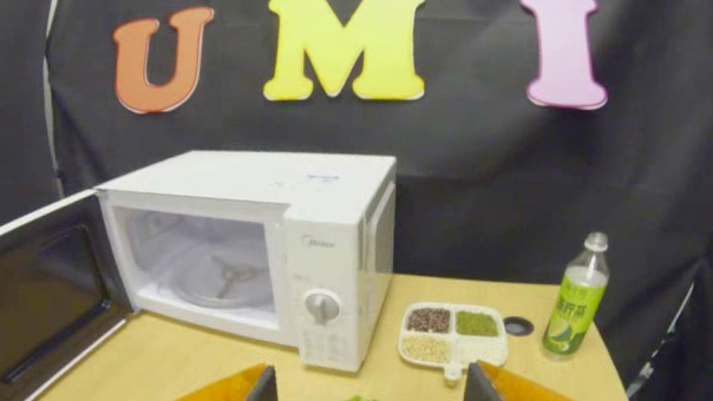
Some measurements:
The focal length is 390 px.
Input: How far is the boxy white microwave @ (272, 242) from me, looking through this camera?
(A) 11.5 cm
(B) 45.0 cm
(C) 22.7 cm
Output: (B)
Input: Now find how far the boxy white microwave @ (272, 242) is from the surface at (167, 155).
(A) 32.3 cm
(B) 63.9 cm
Output: (B)
Input: I want to know how far the surface at (57, 126) is from the surface at (71, 123).
(A) 33.5 cm
(B) 7.2 cm
(C) 15.5 cm
Output: (B)
Input: Given the surface at (159, 257) and the surface at (92, 232), return the one farther from the camera.
(A) the surface at (159, 257)
(B) the surface at (92, 232)
Output: (A)
Input: The surface at (481, 0) and the surface at (57, 126): which is further from the camera?
(A) the surface at (57, 126)
(B) the surface at (481, 0)
Output: (A)
Input: The surface at (167, 155) — depth?
(A) 280.4 cm
(B) 159.6 cm
(C) 51.7 cm
(D) 90.8 cm
Output: (D)
Input: Camera distance of the surface at (71, 123)?
(A) 87.5 cm
(B) 46.9 cm
Output: (A)
Input: Kindly provide the distance between the surface at (481, 0) and the surface at (92, 232).
(A) 185.1 cm
(B) 128.2 cm
(C) 88.8 cm
(D) 267.4 cm
Output: (C)
